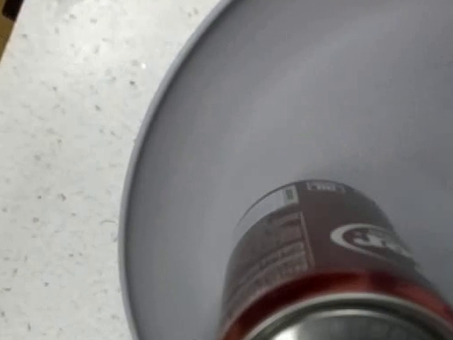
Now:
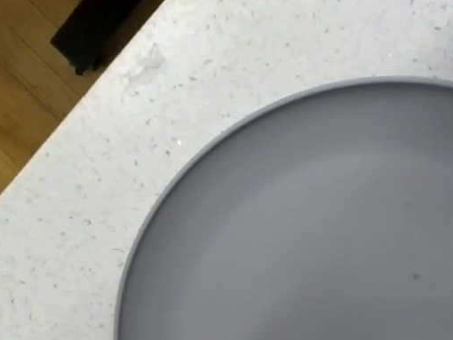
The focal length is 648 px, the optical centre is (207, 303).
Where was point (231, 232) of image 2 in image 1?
[238, 162]
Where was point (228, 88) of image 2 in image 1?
out of view
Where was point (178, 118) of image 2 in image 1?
[133, 34]
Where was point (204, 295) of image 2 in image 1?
[226, 249]
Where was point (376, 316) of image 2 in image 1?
[447, 220]
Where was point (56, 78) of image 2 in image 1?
hidden
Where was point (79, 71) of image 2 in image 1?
hidden
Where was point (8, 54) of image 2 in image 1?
out of view
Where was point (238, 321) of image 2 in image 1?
hidden
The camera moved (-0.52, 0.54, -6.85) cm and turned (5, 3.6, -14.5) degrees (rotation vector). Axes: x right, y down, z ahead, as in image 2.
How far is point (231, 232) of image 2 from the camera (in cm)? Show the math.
Match in image 1: (238, 162)
Lens distortion: small
Without the rotation = (238, 162) rotated by (-5, -3.6, 14.5) degrees = (224, 227)
Shift in x = 224 - 231 = -7 px, too small to triangulate
Depth by eye ≈ 32.6 cm
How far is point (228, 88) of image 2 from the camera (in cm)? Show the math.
Match in image 1: out of view, so can't triangulate
Depth by eye ≈ 31.2 cm
